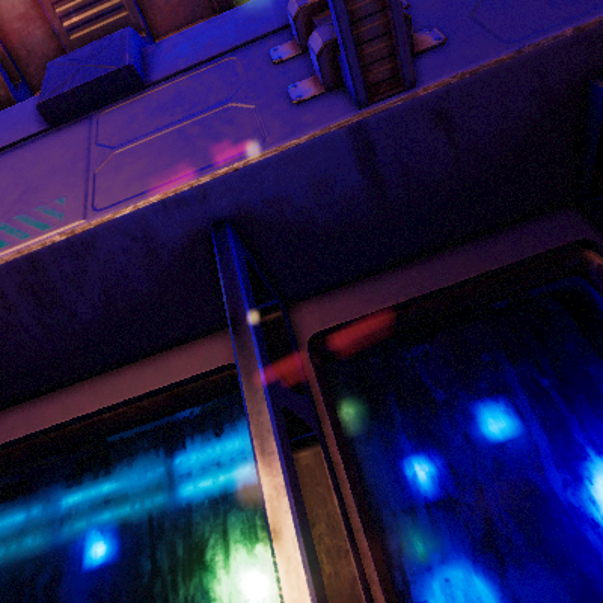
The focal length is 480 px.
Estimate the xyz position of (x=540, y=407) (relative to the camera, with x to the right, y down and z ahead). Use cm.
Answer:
(68, 29, 152)

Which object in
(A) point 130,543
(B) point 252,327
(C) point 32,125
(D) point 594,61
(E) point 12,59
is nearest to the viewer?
(B) point 252,327

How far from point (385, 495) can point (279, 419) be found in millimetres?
559

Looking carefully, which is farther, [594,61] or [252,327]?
[594,61]

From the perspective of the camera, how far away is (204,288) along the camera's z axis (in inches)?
62.3

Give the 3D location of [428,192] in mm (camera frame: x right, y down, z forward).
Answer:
(388, -347, 1514)

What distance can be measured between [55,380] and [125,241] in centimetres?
66

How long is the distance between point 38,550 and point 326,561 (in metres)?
1.05

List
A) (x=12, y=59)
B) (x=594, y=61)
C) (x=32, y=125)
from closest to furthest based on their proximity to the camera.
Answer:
1. (x=594, y=61)
2. (x=32, y=125)
3. (x=12, y=59)

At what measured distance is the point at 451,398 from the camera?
159 centimetres

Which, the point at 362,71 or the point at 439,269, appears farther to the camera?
the point at 439,269

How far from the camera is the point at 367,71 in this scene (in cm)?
129

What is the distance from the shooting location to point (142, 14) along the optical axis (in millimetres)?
2188

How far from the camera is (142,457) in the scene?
1.73 m

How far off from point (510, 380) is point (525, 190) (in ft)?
1.95

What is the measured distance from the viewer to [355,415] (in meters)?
1.63

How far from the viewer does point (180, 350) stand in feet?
5.60

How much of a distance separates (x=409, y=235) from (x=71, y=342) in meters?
1.20

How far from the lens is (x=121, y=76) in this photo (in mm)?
1662

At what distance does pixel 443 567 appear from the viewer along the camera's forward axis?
4.51 feet

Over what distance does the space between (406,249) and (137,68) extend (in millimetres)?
1196

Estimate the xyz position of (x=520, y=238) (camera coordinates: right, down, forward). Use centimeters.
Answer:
(70, -21, 162)
